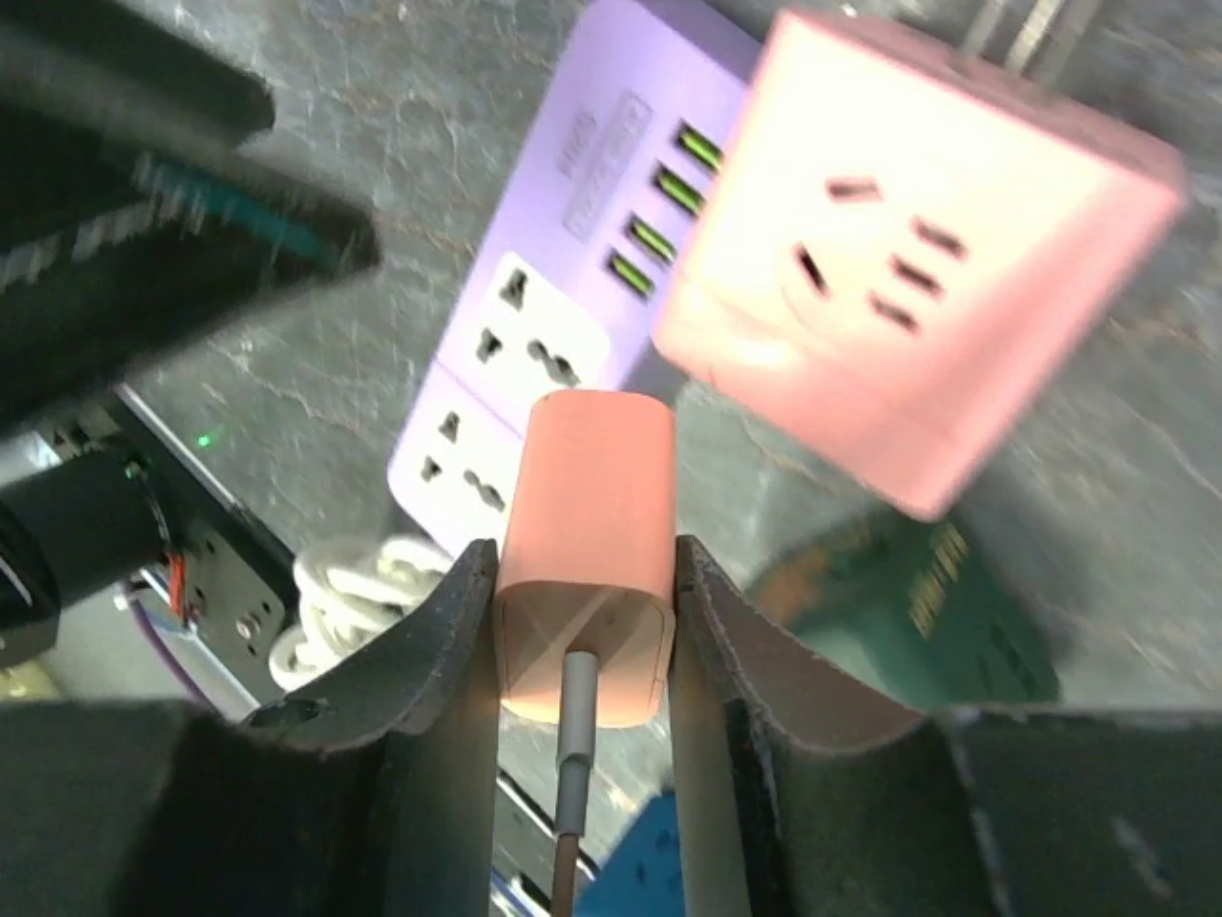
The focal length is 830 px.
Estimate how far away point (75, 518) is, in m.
0.358
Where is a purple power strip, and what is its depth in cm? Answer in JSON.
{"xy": [548, 333], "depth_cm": 19.9}
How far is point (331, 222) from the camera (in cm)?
14.4
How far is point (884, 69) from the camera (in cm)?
11.2
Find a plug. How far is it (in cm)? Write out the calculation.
Pixel: (930, 230)
Endpoints: (751, 100), (1096, 320)
Size in pixels = √((1096 − 751)² + (320 − 100)²) = 409 px
Actual size ≈ 5.8 cm
Depth = focal length × actual size ÷ size in pixels = 830 × 5.8 ÷ 409 = 11.8 cm
